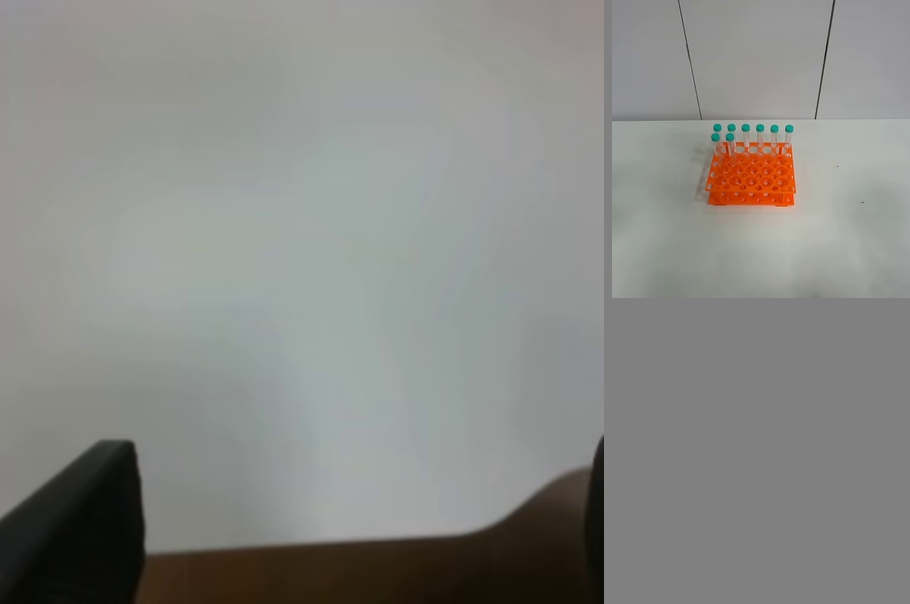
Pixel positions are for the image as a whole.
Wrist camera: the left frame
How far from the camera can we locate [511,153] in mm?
350

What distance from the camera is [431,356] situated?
0.331 m

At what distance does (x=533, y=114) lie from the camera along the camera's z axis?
13.92 inches

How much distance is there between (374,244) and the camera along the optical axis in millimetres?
341

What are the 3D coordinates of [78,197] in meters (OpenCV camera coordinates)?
(-0.098, -0.046, 0.343)

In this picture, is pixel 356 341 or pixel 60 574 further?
pixel 356 341

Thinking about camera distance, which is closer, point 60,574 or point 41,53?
point 60,574

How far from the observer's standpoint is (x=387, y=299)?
1.101ft

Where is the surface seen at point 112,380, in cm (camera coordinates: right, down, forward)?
(-7.9, 3.3, 32.7)

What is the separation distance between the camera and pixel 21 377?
327mm

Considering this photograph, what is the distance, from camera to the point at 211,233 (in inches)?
13.42

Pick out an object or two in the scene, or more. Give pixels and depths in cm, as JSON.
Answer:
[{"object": "brown strip", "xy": [353, 572], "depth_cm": 31.1}]

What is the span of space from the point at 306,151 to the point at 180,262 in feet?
0.249

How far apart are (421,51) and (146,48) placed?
127 mm

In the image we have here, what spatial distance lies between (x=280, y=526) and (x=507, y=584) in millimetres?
96

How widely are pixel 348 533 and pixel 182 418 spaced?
0.278 ft

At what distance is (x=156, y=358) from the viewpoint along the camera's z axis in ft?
1.081
